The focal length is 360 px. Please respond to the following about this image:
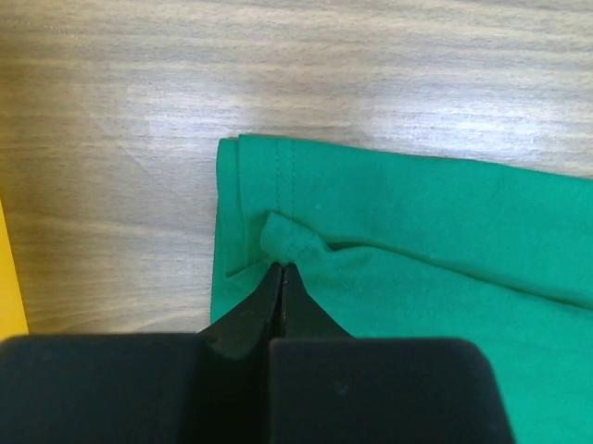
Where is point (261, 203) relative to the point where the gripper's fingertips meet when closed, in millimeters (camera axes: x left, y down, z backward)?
(10, -26, -4)

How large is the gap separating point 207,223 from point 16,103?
0.287 ft

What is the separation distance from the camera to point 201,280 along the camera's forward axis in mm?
167

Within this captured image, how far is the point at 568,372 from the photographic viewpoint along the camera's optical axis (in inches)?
7.25

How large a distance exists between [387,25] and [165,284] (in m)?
0.14

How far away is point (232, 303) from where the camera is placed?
0.17 m

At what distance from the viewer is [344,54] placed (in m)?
0.14

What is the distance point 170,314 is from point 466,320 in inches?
5.54

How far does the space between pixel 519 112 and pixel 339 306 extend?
0.11 meters

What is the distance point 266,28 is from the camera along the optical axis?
0.452 ft

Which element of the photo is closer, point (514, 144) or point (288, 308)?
point (288, 308)

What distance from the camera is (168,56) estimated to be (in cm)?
13.9

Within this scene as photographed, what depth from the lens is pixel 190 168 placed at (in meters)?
0.15

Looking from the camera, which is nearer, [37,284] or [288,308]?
[288,308]

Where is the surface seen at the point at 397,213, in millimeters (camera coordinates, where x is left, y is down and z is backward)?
(-42, -6, -157)

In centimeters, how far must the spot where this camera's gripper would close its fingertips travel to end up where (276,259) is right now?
1.0

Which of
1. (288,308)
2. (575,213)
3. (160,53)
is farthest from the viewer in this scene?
(575,213)

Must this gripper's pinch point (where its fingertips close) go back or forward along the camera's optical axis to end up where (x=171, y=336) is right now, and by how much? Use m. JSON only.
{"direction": "back", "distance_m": 0.115}

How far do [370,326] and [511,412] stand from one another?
96 mm

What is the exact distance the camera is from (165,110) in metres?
0.14

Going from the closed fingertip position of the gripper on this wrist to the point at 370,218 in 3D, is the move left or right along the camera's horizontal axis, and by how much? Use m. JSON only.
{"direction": "right", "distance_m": 0.037}

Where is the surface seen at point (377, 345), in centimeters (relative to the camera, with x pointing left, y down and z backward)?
(-0.7, 1.1, -3.4)

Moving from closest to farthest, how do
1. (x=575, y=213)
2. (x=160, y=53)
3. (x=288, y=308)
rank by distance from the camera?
(x=288, y=308) < (x=160, y=53) < (x=575, y=213)

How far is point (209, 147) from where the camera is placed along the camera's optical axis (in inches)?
5.89

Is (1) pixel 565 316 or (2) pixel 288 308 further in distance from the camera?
(1) pixel 565 316

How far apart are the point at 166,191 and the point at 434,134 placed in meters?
0.12

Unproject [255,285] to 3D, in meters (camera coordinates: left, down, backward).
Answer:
(0.020, 0.026, -0.162)
